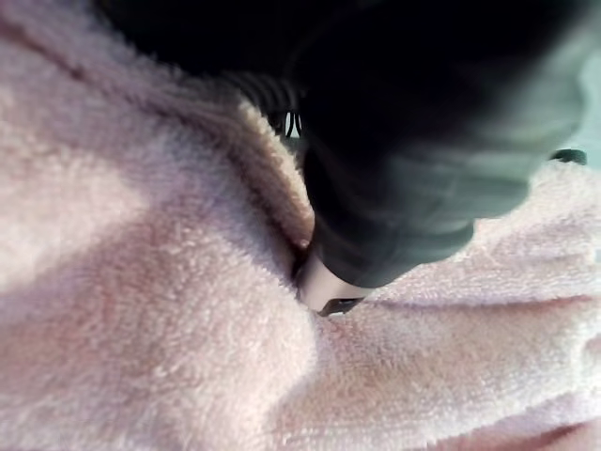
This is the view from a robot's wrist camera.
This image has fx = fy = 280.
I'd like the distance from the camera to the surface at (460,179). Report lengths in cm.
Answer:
5.6
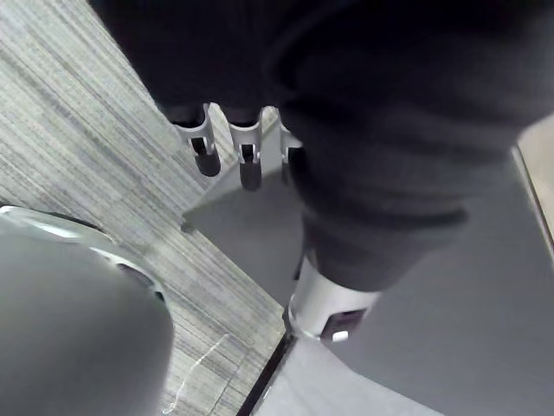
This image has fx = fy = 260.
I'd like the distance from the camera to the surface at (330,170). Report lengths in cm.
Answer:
6.4
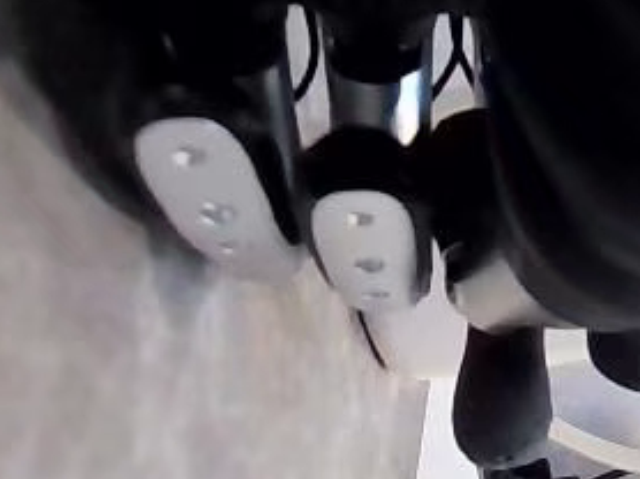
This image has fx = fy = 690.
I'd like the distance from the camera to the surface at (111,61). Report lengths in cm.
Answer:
10.0
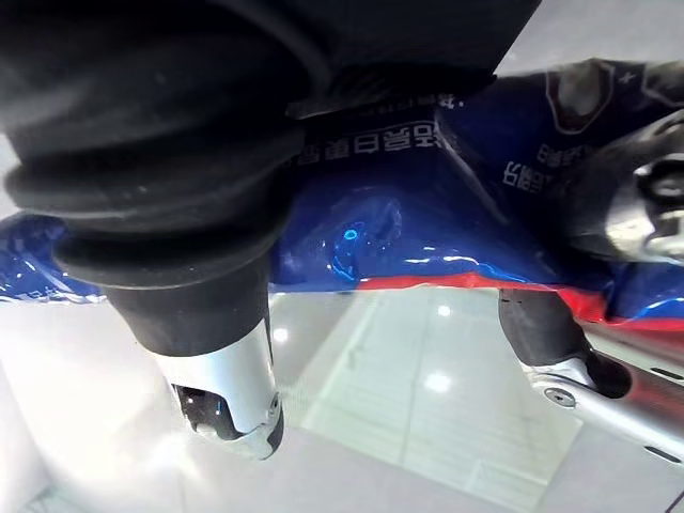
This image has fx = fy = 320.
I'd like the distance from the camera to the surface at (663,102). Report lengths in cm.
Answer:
6.1
